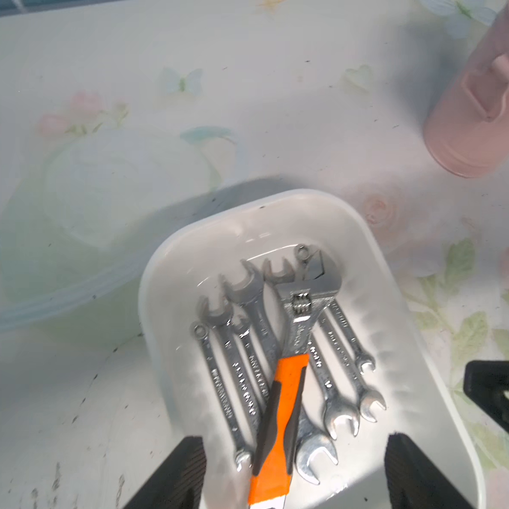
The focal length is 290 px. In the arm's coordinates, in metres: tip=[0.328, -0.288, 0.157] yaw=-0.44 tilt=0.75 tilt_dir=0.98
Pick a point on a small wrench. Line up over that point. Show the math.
Small wrench: pixel (219, 318)
Going straight down, the gripper lands at: (271, 394)
Offset right in the image ≈ -0.044 m
Offset up in the image ≈ 0.054 m
Image right, in the arm's axes = (cos(yaw), sin(yaw)) = (cos(-0.44), sin(-0.44)) = (0.905, -0.426)
Image up, in the arm's axes = (-sin(yaw), cos(yaw)) = (0.426, 0.905)
Move = offset right · image right + offset up · image up = -0.044 · (0.905, -0.426) + 0.054 · (0.426, 0.905) = (-0.017, 0.068) m
Target = tip + move = (0.328, -0.288) + (-0.017, 0.068) = (0.311, -0.220) m
Distance to move = √((-0.017)² + 0.068²) = 0.070 m
Lined up already (within 0.02 m)? 0.070 ≥ 0.02, so no
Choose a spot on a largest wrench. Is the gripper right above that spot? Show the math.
Largest wrench: pixel (307, 295)
Going straight down, the gripper lands at: (271, 394)
Offset right in the image ≈ 0.031 m
Offset up in the image ≈ 0.074 m
Image right, in the arm's axes = (cos(yaw), sin(yaw)) = (cos(-0.44), sin(-0.44)) = (0.905, -0.426)
Image up, in the arm's axes = (-sin(yaw), cos(yaw)) = (0.426, 0.905)
Move = offset right · image right + offset up · image up = 0.031 · (0.905, -0.426) + 0.074 · (0.426, 0.905) = (0.060, 0.054) m
Target = tip + move = (0.328, -0.288) + (0.060, 0.054) = (0.388, -0.234) m
Distance to move = √(0.060² + 0.054²) = 0.081 m
Lined up (within 0.02 m)? 0.081 ≥ 0.02, so no
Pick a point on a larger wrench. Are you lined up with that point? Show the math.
Larger wrench: pixel (313, 440)
Going straight down, the gripper lands at: (271, 394)
Offset right in the image ≈ 0.035 m
Offset up in the image ≈ -0.033 m
Image right, in the arm's axes = (cos(yaw), sin(yaw)) = (cos(-0.44), sin(-0.44)) = (0.905, -0.426)
Image up, in the arm's axes = (-sin(yaw), cos(yaw)) = (0.426, 0.905)
Move = offset right · image right + offset up · image up = 0.035 · (0.905, -0.426) + (-0.033) · (0.426, 0.905) = (0.018, -0.045) m
Target = tip + move = (0.328, -0.288) + (0.018, -0.045) = (0.346, -0.333) m
Distance to move = √(0.018² + (-0.045)²) = 0.048 m
Lined up (within 0.02 m)? 0.048 ≥ 0.02, so no
